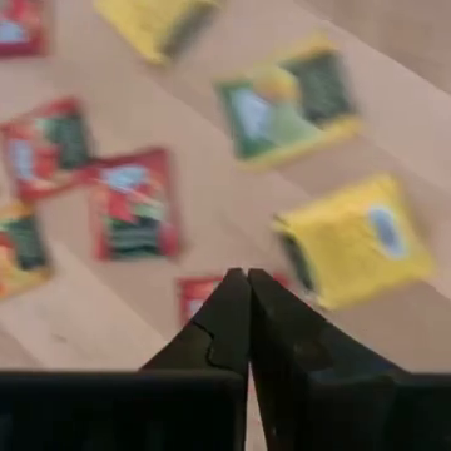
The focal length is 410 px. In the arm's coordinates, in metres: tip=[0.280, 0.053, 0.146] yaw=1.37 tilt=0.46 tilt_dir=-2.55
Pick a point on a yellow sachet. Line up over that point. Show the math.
Yellow sachet: pixel (356, 244)
Where the gripper would land: (311, 243)
Error right in the picture ≈ 0.028 m
Error up in the picture ≈ 0.000 m
Picture right, in the arm's axes = (cos(yaw), sin(yaw)) = (cos(1.37), sin(1.37)) = (0.199, 0.980)
Picture up, in the arm's axes = (-sin(yaw), cos(yaw)) = (-0.980, 0.199)
Move = error right * picture right + error up * picture up = 0.028 * (0.199, 0.980) + 0.000 * (-0.980, 0.199) = (0.006, 0.027) m
New position = tip + move = (0.280, 0.053) + (0.006, 0.027) = (0.286, 0.080) m
Distance to move = sqrt(0.006^2 + 0.027^2) = 0.028 m
Lined up to begin with (within 0.02 m)? 0.028 >= 0.02, so no
